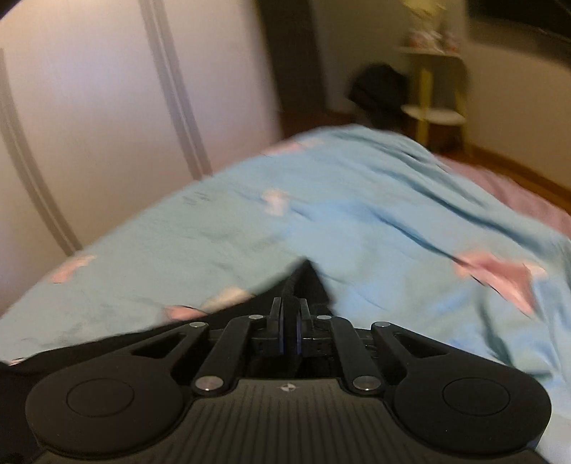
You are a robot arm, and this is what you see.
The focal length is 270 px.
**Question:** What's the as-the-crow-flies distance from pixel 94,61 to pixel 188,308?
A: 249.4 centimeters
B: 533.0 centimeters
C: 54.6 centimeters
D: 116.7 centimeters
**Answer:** D: 116.7 centimeters

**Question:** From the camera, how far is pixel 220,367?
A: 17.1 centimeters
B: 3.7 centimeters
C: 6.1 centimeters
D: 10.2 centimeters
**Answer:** C: 6.1 centimeters

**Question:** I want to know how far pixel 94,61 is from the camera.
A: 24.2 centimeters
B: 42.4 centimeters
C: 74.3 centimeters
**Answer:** C: 74.3 centimeters

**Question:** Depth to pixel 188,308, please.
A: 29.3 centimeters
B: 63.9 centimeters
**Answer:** A: 29.3 centimeters

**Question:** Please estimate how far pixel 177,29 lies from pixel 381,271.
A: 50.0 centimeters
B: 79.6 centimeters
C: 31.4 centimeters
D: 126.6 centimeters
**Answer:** D: 126.6 centimeters

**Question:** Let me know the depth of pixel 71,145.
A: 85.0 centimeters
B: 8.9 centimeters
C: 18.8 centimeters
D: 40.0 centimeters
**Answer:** A: 85.0 centimeters

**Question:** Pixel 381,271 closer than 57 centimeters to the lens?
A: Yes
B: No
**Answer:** A: Yes

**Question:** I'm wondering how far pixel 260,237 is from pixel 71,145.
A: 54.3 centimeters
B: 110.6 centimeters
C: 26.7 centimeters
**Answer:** B: 110.6 centimeters

